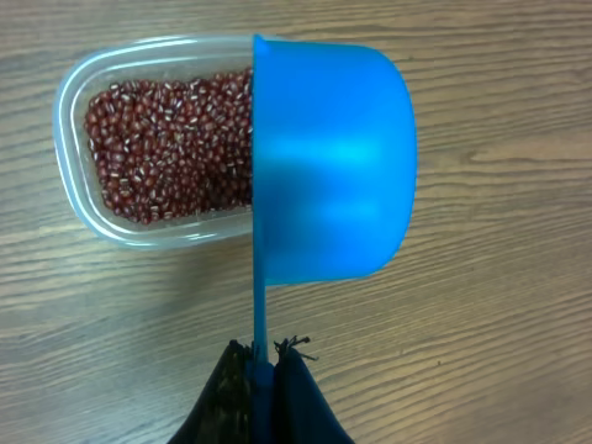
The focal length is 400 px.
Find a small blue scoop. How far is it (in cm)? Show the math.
Position in the image: (332, 119)
Edge pixels: (253, 191), (413, 191)
Span in the image = 413 − 253 = 160 px
Actual span ≈ 4.1 cm
Distance from the camera = focal length × actual span / span in the image = 400 × 4.1 / 160 = 10.2 cm
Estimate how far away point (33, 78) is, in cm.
27.5
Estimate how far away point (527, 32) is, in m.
0.382
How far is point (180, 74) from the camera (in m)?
0.258
